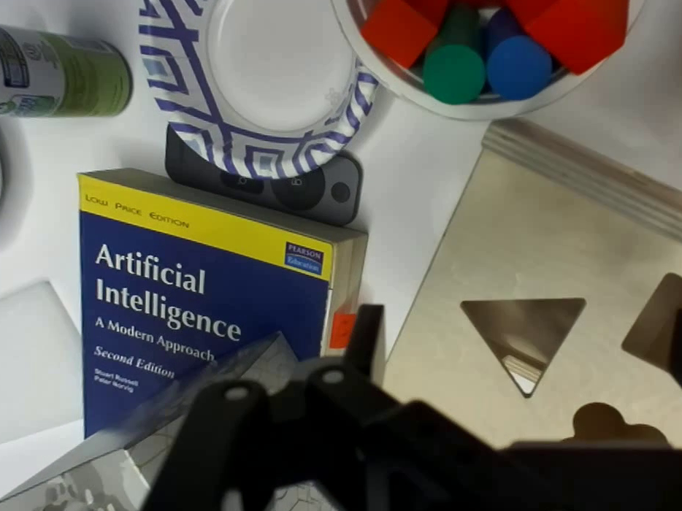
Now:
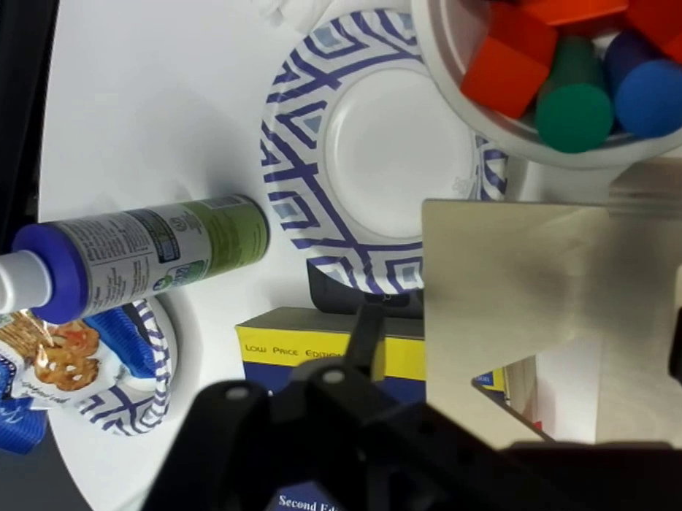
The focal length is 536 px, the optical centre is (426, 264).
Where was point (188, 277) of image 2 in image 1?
[34, 110]
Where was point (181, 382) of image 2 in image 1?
[3, 219]
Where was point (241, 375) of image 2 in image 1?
[77, 225]
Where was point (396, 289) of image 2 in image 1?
[250, 173]
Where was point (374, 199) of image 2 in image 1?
[249, 85]
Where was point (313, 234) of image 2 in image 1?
[179, 100]
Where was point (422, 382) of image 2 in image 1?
[261, 263]
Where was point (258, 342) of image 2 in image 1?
[101, 195]
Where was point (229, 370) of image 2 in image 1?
[62, 216]
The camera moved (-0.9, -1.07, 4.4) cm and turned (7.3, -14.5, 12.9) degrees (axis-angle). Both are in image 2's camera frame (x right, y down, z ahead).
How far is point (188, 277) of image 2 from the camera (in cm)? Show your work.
Same point in image 1: (34, 110)
Lens distortion: small
With the camera's turn undone = (34, 110) rotated by (-7.3, 14.5, -12.9) degrees = (204, 260)
Parallax in y = 260 − 277 = -17 px
Pixels from centre = 260 − 264 = -4 px
Depth = (focal length × move down − pixels from centre × move ahead) / parallax = (536 × (-1.07) − (-4) × 4.4) / (-17) = (-573.52 − (-17.6)) / (-17) = -555.92 / (-17) = 32.7 cm
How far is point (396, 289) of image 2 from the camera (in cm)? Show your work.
Same point in image 1: (250, 173)
Lens distortion: small
With the camera's turn undone = (250, 173) rotated by (-7.3, 14.5, -12.9) degrees = (384, 269)
Parallax in y = 269 − 289 = -20 px
Pixels from centre = 269 − 264 = 5 px
Depth = (focal length × move down − pixels from centre × move ahead) / parallax = (536 × (-1.07) − 5 × 4.4) / (-20) = (-573.52 − 22) / (-20) = -595.52 / (-20) = 29.8 cm
